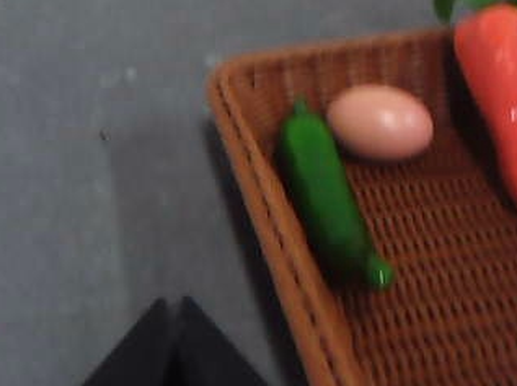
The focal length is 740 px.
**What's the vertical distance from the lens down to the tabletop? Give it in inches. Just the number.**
11.1

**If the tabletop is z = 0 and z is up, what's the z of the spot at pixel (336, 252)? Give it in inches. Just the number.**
1.3

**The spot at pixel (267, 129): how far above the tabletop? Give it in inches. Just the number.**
1.4

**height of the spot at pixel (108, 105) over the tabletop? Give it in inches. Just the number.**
0.0

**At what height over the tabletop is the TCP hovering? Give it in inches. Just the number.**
7.4

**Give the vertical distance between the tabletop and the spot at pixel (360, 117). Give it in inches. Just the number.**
1.9

